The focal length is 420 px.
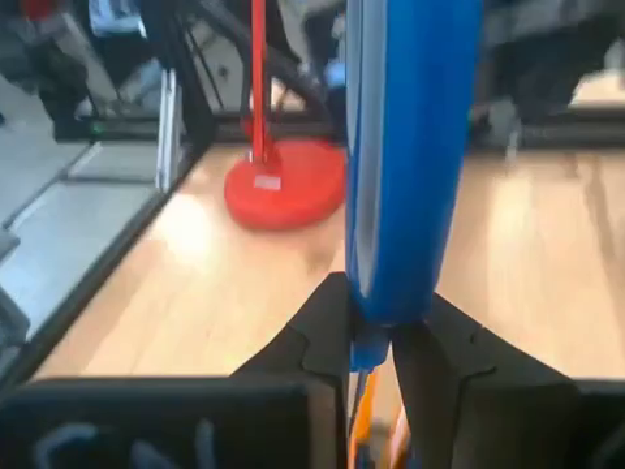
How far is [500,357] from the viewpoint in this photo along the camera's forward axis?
0.07m

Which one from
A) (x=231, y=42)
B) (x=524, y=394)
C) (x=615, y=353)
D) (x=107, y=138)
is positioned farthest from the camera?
(x=107, y=138)

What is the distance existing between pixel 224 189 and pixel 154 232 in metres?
0.10

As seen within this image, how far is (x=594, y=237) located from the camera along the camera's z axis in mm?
370

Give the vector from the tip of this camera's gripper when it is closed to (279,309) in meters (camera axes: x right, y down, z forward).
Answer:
(-0.044, 0.049, 0.272)

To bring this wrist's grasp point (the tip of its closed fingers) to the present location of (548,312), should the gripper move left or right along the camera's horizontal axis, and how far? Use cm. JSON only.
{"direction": "right", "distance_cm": 17.4}

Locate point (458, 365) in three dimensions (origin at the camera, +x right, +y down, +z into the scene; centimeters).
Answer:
(2.2, 2.0, 6.2)

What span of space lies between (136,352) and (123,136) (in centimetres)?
41.2

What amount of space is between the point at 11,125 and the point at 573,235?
344.7 centimetres

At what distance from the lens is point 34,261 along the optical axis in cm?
174.8

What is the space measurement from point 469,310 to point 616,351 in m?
0.10

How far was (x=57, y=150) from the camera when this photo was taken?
2.48 m

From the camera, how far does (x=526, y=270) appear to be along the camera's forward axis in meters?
0.36

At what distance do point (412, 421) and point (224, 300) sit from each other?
1.104ft

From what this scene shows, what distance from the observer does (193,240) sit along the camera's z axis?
473 mm

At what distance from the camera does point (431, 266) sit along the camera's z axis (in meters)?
0.07

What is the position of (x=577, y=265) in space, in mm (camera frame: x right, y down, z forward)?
(229, 26, 354)

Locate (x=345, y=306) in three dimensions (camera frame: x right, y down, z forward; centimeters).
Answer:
(0.7, 1.5, 8.8)

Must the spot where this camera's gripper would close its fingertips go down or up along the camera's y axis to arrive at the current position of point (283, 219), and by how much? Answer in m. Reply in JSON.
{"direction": "up", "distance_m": 0.034}

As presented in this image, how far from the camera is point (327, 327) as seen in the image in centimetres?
7.6

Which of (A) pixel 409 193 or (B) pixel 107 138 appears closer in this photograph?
(A) pixel 409 193

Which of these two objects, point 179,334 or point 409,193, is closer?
point 409,193

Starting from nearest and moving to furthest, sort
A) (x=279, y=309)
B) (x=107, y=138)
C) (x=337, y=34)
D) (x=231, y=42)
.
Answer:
(x=337, y=34), (x=279, y=309), (x=231, y=42), (x=107, y=138)

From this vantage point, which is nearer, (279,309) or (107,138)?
(279,309)

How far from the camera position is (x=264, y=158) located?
1.543 ft

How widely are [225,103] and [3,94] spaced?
338.3 cm

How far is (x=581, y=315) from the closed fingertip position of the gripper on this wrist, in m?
0.29
